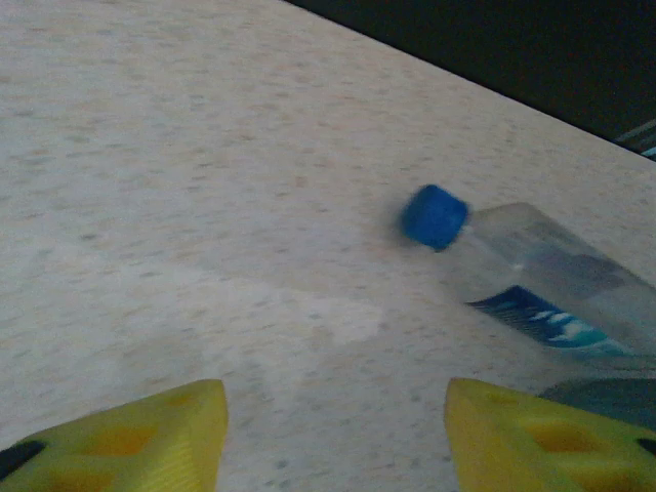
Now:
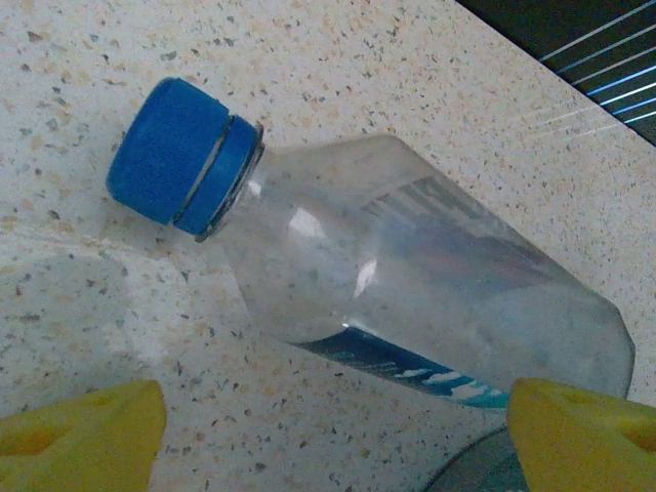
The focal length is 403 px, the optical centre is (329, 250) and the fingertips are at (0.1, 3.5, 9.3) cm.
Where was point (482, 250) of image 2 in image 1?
[575, 260]
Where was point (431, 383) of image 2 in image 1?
[550, 322]
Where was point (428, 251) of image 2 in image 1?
[547, 259]
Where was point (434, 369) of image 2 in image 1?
[555, 310]
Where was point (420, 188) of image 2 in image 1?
[539, 228]
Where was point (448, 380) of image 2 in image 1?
[561, 319]
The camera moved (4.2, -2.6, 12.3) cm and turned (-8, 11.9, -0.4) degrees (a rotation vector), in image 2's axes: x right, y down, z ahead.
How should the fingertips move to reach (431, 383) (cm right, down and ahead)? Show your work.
In image 1: (550, 322)
Lens distortion: small
Without the rotation = (550, 322) rotated by (8, -11.9, 0.4) degrees = (448, 262)
Shift in y = 262 - 383 = -121 px
Pixels from centre = 262 - 250 = 12 px
Depth = (focal length * move down - pixels from centre * move ahead) / shift = (403 * (-2.6) - 12 * 12.3) / (-121) = (-1047.8 - 147.6) / (-121) = -1195.4 / (-121) = 9.9 cm
Right of the camera = (x - centre x) * depth / focal length = (431 - 329) * 9.9 / 403 = 2.5 cm
Down from the camera = (y - centre y) * depth / focal length = (383 - 250) * 9.9 / 403 = 3.3 cm
Offset = (right, down, depth) - fingertips = (2.5, 3.3, 9.9) - (0.1, 3.5, 9.3) = (2.4, -0.2, 0.6) cm
Between the fingers? maybe
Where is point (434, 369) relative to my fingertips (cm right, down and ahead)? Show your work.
In image 1: (555, 310)
Lens distortion: small
Without the rotation = (555, 310) rotated by (8, -11.9, 0.4) degrees = (453, 252)
Shift in y = 252 - 369 = -117 px
Pixels from centre = 252 - 250 = 2 px
Depth = (focal length * move down - pixels from centre * move ahead) / shift = (403 * (-2.6) - 2 * 12.3) / (-117) = (-1047.8 - 24.6) / (-117) = -1072.4 / (-117) = 9.2 cm
Right of the camera = (x - centre x) * depth / focal length = (434 - 329) * 9.2 / 403 = 2.4 cm
Down from the camera = (y - centre y) * depth / focal length = (369 - 250) * 9.2 / 403 = 2.7 cm
Offset = (right, down, depth) - fingertips = (2.4, 2.7, 9.2) - (0.1, 3.5, 9.3) = (2.3, -0.8, -0.1) cm
Between the fingers? maybe
